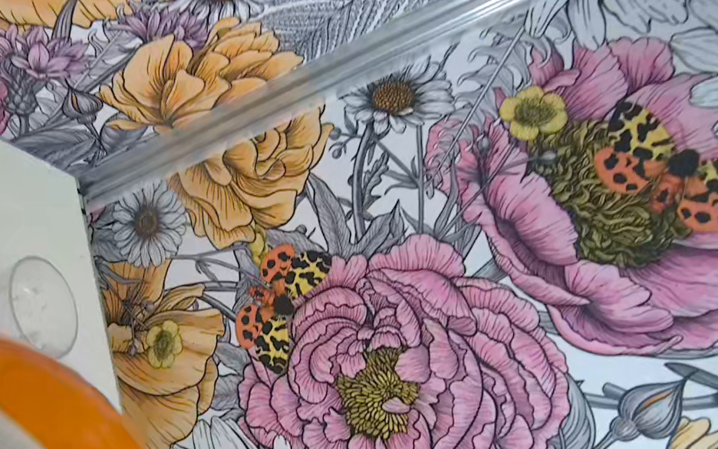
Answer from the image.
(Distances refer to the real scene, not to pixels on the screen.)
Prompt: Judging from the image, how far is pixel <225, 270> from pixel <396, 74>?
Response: 12.4 inches

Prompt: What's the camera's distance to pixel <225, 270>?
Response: 26.7 inches

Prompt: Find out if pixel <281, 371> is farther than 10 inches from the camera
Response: yes

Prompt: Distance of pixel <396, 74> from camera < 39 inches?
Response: yes

